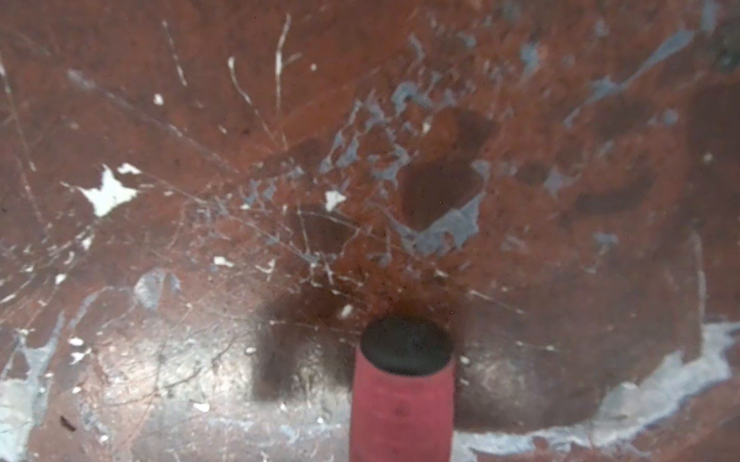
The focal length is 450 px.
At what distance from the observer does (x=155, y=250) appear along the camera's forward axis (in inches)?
4.00

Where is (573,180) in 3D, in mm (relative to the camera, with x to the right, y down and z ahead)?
(41, -9, 98)

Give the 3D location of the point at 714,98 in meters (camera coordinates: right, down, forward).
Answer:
(0.065, -0.023, 0.094)

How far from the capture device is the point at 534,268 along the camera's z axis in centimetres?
10.3

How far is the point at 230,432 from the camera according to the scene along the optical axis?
11.4 centimetres

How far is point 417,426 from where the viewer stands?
0.286 feet

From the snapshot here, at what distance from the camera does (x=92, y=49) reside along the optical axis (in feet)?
0.299

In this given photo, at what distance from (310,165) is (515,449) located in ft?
0.268

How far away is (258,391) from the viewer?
0.362 ft

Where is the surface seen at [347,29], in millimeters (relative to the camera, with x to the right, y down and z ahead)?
(-5, -37, 91)

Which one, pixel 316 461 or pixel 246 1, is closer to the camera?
pixel 246 1

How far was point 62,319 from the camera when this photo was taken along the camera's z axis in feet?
0.348

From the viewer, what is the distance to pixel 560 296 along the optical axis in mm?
104

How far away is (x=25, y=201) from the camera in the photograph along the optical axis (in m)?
0.099

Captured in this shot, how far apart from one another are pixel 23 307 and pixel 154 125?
58mm

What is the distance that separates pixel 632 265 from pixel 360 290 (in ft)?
0.190

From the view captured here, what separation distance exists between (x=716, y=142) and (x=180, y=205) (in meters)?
0.110

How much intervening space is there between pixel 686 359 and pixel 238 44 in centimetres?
11.6

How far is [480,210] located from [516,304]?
0.87 inches

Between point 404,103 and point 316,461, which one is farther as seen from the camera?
point 316,461

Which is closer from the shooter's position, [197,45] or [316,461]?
[197,45]
